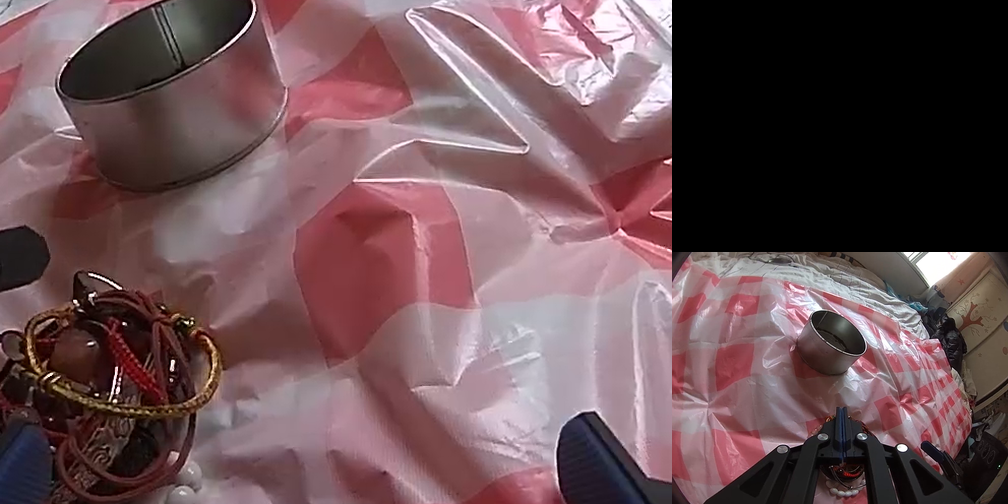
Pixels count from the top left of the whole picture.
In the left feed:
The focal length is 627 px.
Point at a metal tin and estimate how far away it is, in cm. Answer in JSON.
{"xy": [170, 105], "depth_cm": 24.1}
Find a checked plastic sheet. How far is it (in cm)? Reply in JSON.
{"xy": [504, 282], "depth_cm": 17.4}
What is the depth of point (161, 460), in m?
0.17
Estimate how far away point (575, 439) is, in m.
0.10
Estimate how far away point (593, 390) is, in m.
0.14
